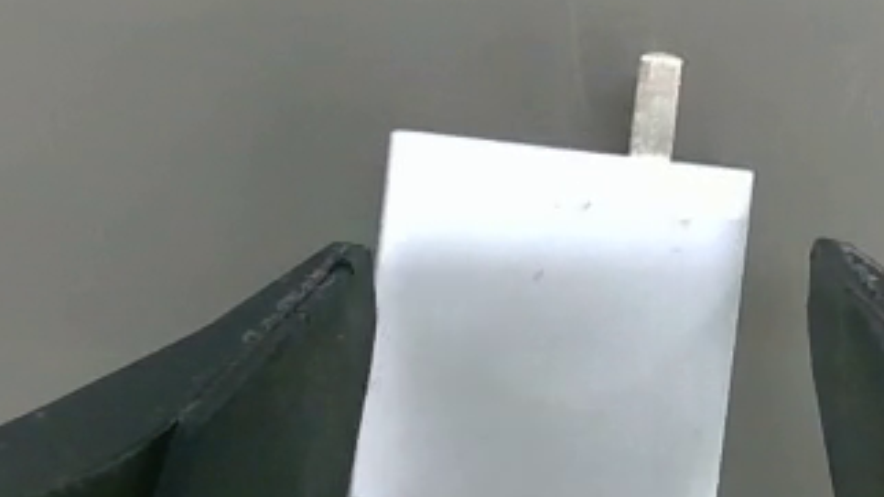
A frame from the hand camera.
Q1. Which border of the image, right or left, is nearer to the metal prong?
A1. right

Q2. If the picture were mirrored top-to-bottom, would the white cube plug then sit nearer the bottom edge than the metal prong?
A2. no

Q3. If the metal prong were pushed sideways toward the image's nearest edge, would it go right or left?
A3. right

